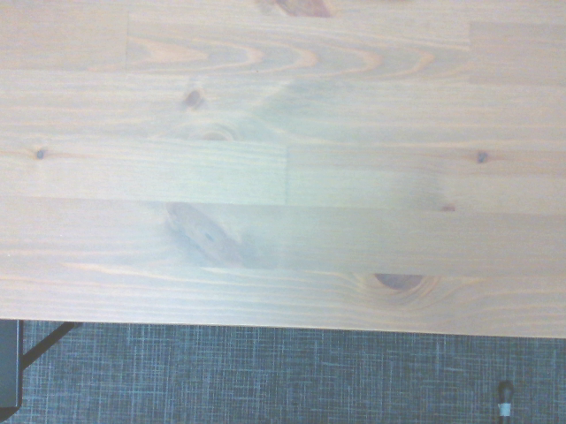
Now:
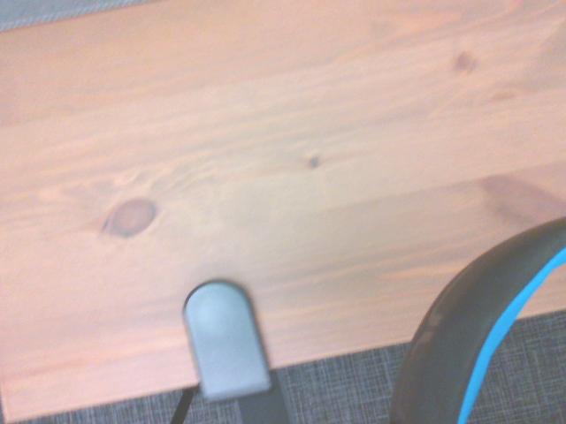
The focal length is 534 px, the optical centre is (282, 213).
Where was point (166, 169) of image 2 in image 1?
out of view
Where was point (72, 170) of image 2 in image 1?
out of view
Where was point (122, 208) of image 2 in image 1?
out of view
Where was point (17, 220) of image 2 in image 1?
out of view
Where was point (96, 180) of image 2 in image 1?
out of view
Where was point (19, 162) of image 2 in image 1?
out of view
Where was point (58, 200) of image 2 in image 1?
out of view
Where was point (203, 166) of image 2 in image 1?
out of view
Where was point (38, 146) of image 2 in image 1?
out of view
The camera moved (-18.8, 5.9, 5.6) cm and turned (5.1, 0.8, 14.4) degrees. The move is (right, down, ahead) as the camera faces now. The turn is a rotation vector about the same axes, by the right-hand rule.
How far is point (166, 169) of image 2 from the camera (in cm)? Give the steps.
In image 1: out of view, so can't triangulate
Depth by eye ≈ 32.4 cm
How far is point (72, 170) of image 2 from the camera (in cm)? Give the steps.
In image 1: out of view, so can't triangulate
Depth by eye ≈ 32.4 cm
